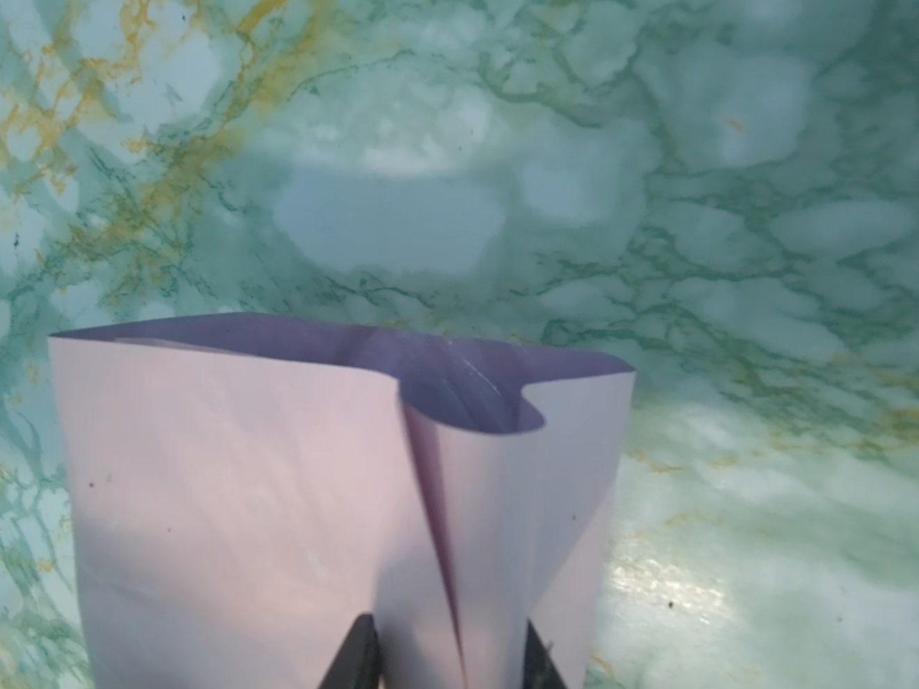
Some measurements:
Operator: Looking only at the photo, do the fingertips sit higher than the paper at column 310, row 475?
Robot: No.
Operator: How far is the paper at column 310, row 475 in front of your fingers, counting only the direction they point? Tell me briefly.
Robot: Looks like 16 mm.
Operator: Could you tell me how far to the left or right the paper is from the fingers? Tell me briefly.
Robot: Probably 25 mm left.
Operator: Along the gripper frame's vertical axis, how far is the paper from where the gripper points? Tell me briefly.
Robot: Around 26 mm up, I think.
